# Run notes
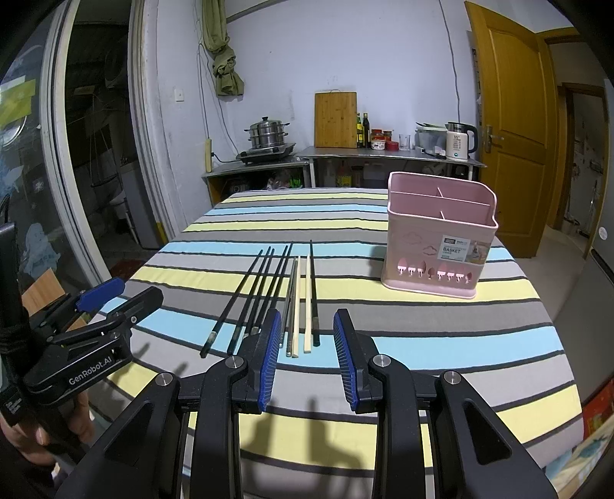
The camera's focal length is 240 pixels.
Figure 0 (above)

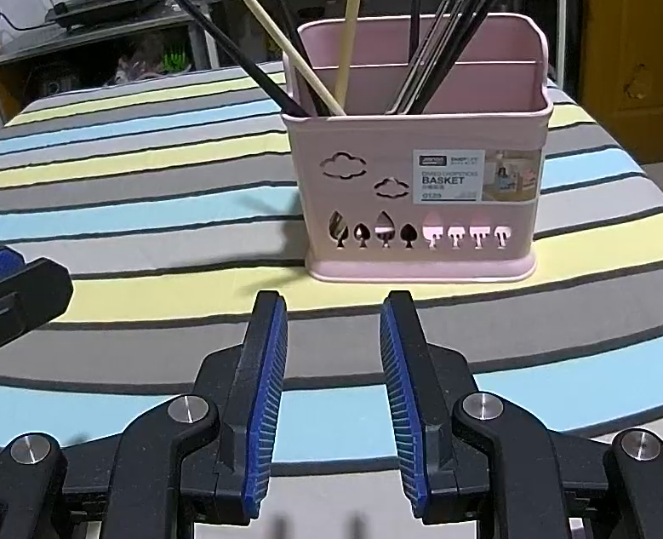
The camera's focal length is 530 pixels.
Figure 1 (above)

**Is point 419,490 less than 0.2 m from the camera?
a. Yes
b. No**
a. Yes

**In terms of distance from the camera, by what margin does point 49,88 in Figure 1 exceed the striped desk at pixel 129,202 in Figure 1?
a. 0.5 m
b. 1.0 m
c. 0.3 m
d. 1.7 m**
b. 1.0 m

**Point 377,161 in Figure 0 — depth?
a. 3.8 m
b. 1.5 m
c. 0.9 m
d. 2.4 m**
b. 1.5 m

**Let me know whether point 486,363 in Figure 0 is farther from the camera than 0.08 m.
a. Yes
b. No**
a. Yes

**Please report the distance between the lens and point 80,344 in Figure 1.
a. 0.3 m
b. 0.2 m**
a. 0.3 m

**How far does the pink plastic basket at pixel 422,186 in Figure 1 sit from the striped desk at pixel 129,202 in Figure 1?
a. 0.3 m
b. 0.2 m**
a. 0.3 m

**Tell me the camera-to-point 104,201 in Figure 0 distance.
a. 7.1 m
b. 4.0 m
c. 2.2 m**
c. 2.2 m

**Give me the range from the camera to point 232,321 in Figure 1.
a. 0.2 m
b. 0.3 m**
b. 0.3 m

